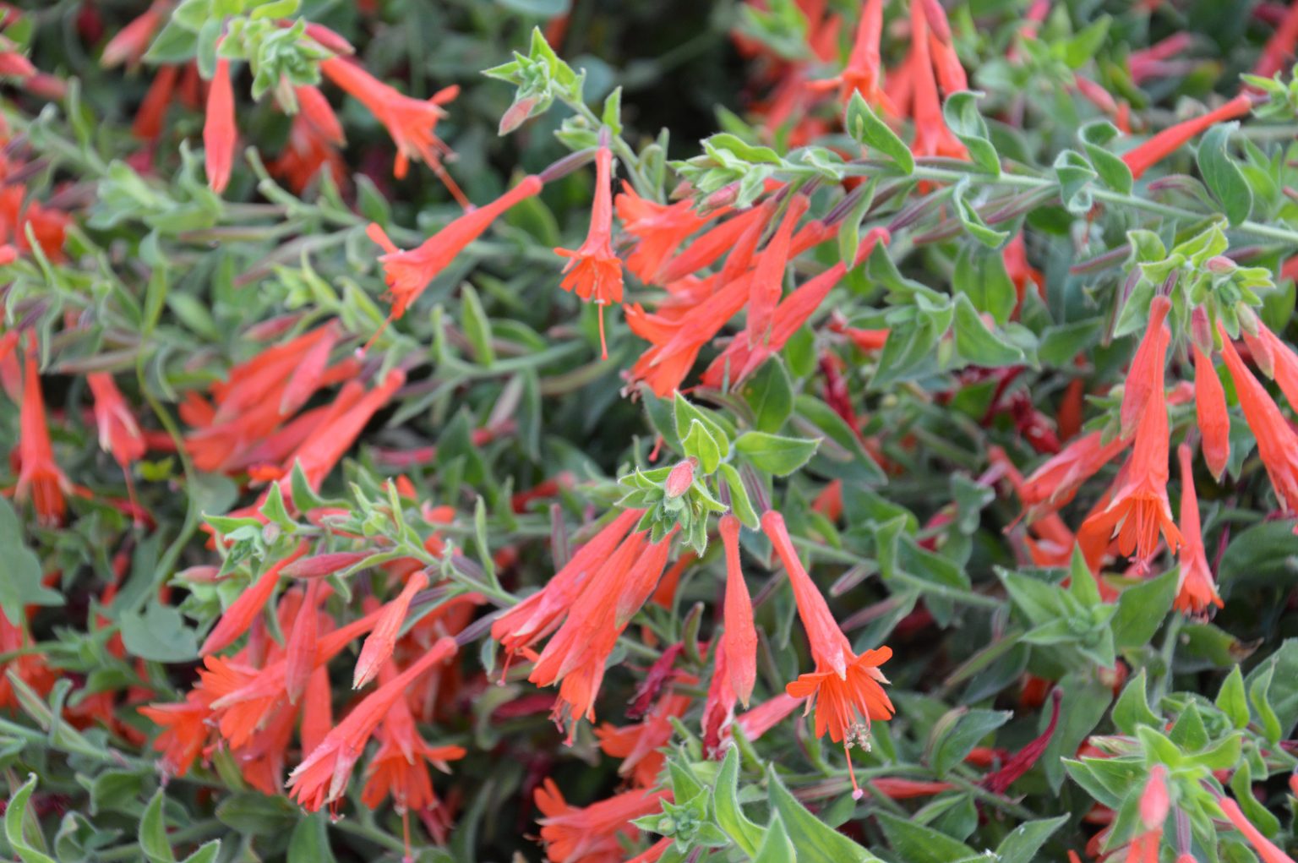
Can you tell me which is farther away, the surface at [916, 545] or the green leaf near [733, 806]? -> The surface at [916, 545]
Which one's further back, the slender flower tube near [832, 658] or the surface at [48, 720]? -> The surface at [48, 720]
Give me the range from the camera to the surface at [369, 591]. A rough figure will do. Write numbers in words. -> Three hundred ten millimetres
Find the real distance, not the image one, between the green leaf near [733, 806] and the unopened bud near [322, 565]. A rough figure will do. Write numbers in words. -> Seventy-six millimetres
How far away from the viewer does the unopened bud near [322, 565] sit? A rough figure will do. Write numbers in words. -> Two hundred seventy-four millimetres
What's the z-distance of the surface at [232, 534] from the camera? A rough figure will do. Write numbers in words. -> Two hundred sixty-nine millimetres
